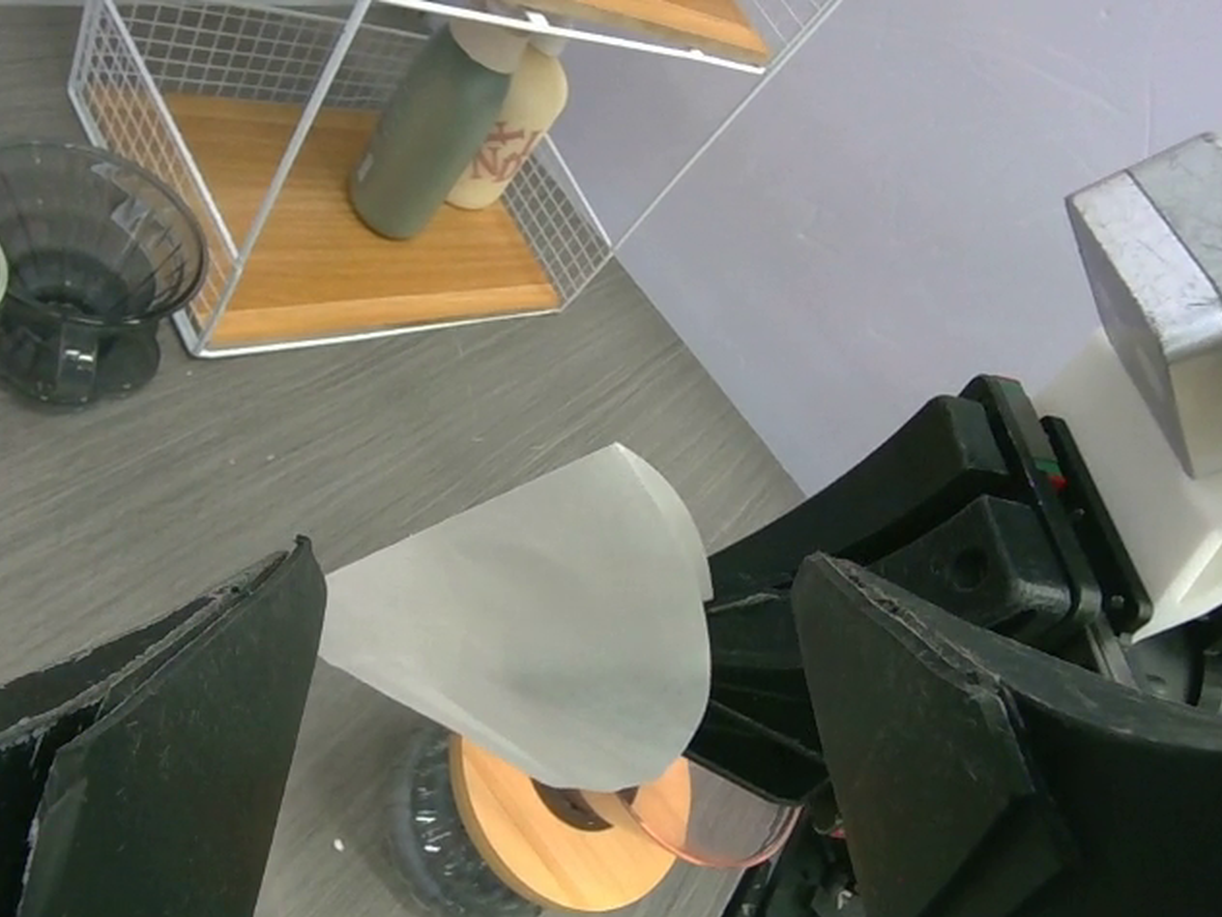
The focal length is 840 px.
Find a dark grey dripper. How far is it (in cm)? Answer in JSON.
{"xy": [70, 271], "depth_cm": 41.9}
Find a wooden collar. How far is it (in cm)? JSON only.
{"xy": [573, 854], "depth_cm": 33.8}
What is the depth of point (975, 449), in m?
0.16
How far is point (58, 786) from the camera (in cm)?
7.1
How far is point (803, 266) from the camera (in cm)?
70.9
